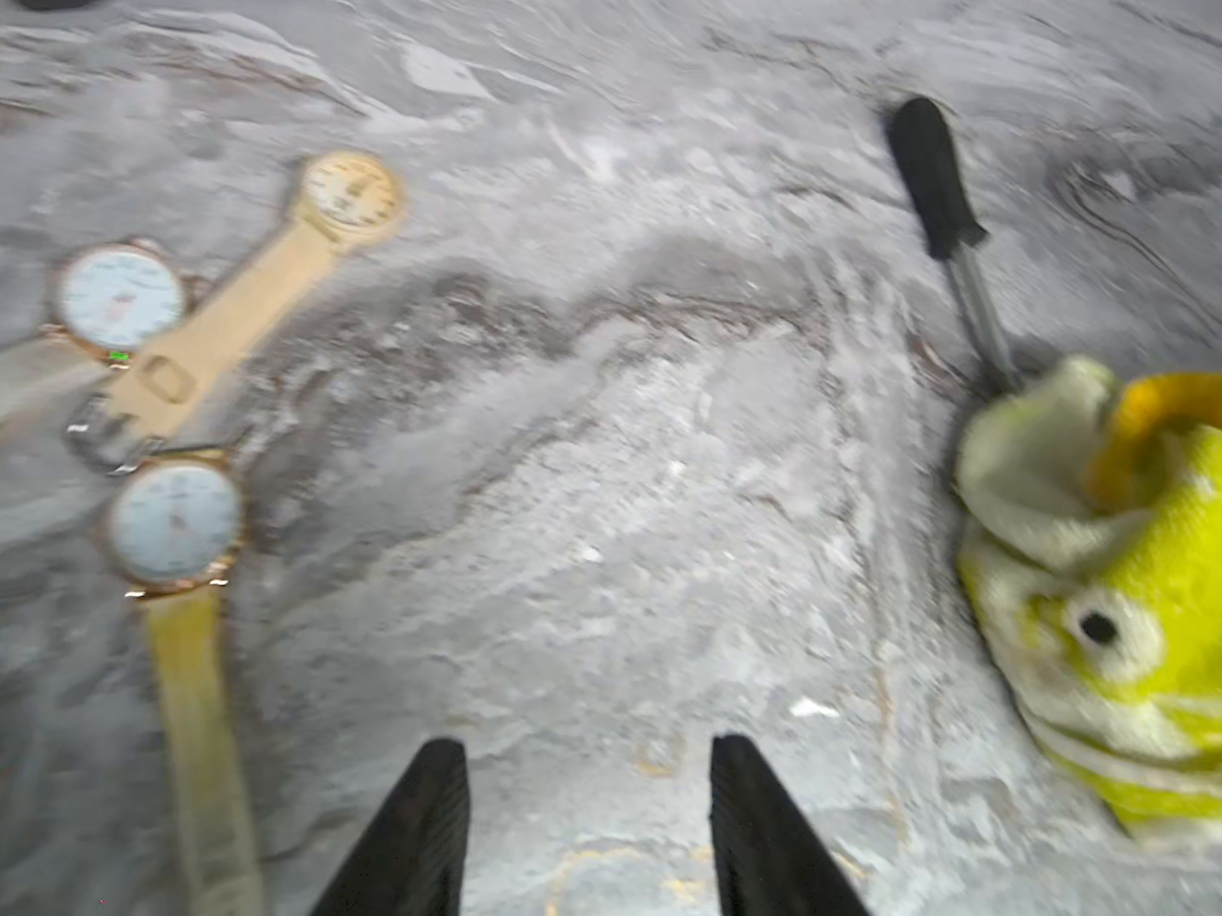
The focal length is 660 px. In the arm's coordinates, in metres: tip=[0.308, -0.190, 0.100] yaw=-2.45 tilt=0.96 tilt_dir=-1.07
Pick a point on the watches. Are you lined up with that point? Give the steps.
Watches: at (175, 519)
Going straight down, the gripper lands at: (505, 768)
Gap right in the picture: about -0.089 m
Gap up in the picture: about 0.054 m
Picture right, in the arm's axes = (cos(yaw), sin(yaw)) = (cos(-2.45), sin(-2.45)) = (-0.770, -0.638)
Picture up, in the arm's axes = (-sin(yaw), cos(yaw)) = (0.638, -0.770)
Move = gap right * picture right + gap up * picture up = -0.089 * (-0.770, -0.638) + 0.054 * (0.638, -0.770) = (0.103, 0.015) m
New position = tip + move = (0.308, -0.190) + (0.103, 0.015) = (0.411, -0.175) m
Length of the move = sqrt(0.103^2 + 0.015^2) = 0.104 m
Lined up (within 0.02 m)? 0.104 >= 0.02, so no
